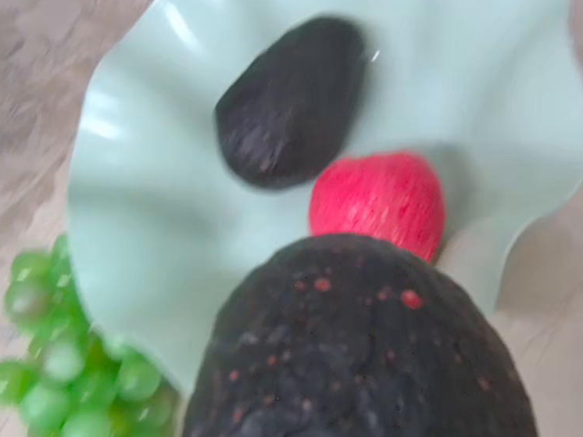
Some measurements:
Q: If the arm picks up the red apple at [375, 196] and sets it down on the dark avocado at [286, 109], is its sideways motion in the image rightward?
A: No.
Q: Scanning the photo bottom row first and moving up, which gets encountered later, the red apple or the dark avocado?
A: The dark avocado.
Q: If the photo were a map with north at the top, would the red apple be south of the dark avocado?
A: Yes.
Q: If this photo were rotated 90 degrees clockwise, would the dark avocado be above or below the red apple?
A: Above.
